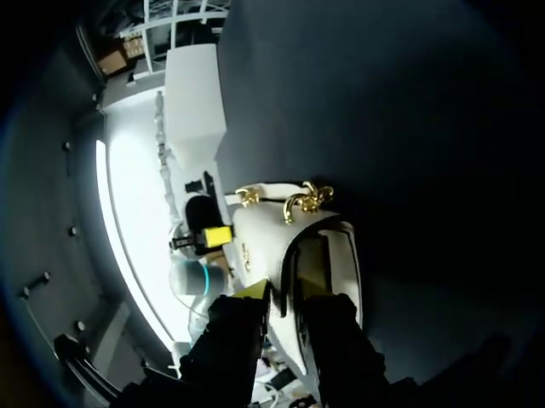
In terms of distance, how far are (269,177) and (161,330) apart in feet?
11.760

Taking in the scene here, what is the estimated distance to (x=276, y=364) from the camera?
2909mm

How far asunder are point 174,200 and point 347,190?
2.049m

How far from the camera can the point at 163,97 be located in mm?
1572

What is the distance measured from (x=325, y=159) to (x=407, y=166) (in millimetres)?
66

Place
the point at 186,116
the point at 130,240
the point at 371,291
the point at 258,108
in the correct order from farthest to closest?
the point at 130,240 → the point at 186,116 → the point at 258,108 → the point at 371,291

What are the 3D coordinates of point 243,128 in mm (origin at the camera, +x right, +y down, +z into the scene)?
(-63, -138, 275)

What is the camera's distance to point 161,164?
5.356ft

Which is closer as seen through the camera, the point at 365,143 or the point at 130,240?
the point at 365,143

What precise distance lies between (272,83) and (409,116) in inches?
5.98

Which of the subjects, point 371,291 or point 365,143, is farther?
point 371,291

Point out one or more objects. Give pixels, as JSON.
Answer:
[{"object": "gold clasp", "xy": [300, 200]}]

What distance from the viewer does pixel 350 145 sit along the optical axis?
104 mm

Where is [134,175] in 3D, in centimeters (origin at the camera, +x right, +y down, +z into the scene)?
(-233.9, -56.2, 210.8)

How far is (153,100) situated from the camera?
81.87 inches

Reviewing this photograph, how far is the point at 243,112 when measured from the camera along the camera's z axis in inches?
10.21

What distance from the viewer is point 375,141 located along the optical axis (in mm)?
87

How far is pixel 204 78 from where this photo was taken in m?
0.331
